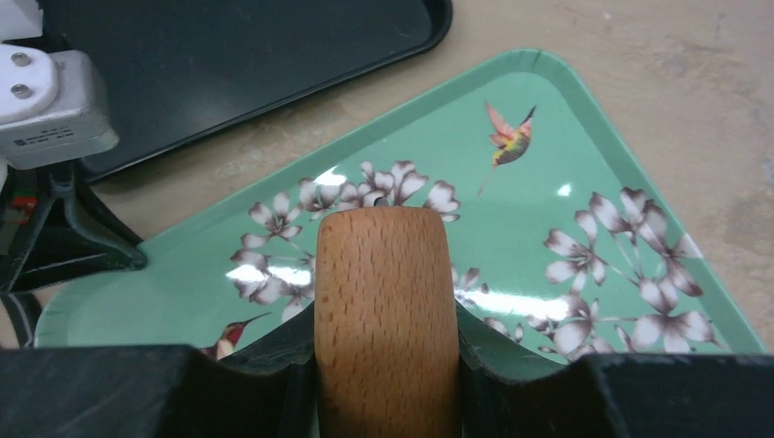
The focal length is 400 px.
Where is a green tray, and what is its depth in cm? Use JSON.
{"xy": [584, 276], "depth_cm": 29.1}
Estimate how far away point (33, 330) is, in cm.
29.1
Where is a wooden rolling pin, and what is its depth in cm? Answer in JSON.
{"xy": [385, 317], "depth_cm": 7.4}
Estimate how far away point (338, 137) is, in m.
0.318
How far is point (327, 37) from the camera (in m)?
0.331
